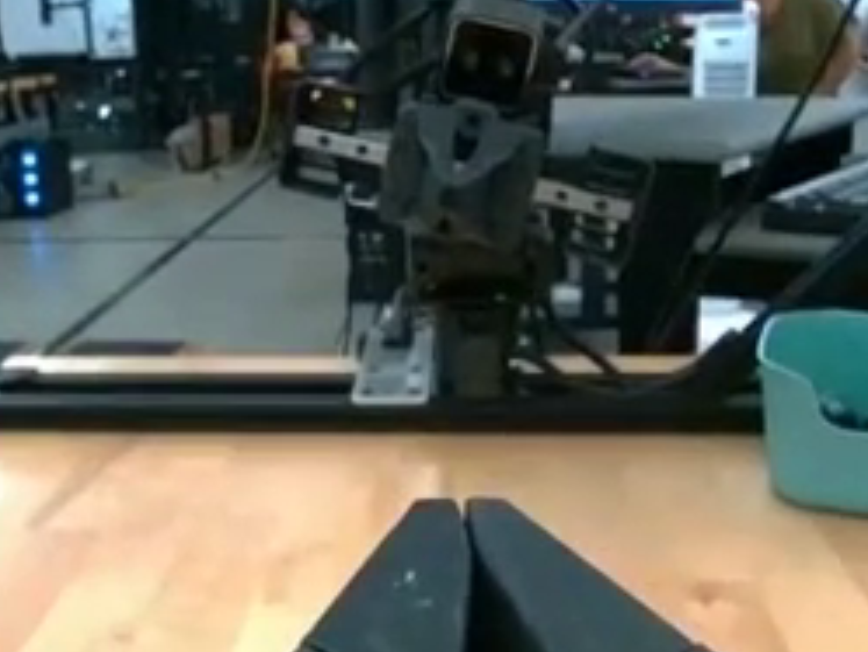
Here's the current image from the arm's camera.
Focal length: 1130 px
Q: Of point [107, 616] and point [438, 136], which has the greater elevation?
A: point [438, 136]
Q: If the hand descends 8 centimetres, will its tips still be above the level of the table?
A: yes
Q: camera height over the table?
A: 25.9 centimetres
